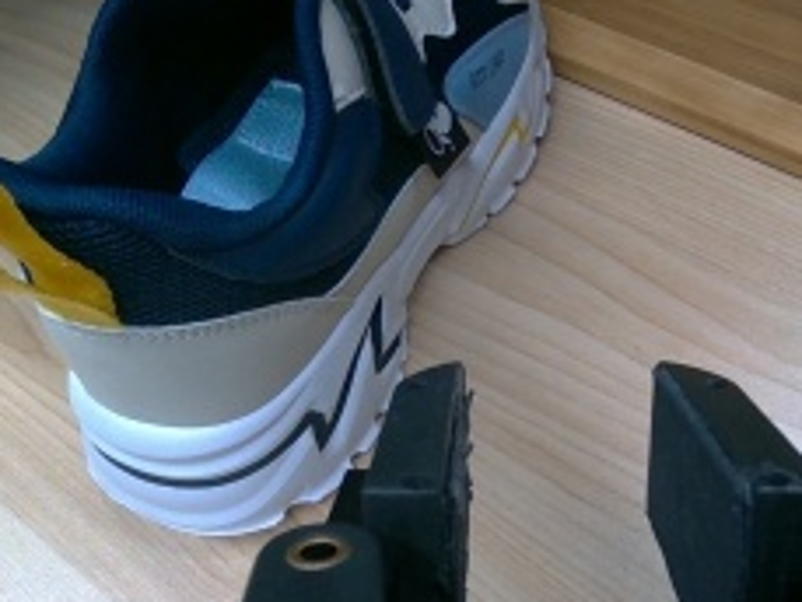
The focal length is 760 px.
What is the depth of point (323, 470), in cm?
20.3
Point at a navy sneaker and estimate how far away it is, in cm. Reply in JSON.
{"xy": [386, 64], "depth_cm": 17.0}
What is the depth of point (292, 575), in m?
0.07
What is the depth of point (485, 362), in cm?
22.6
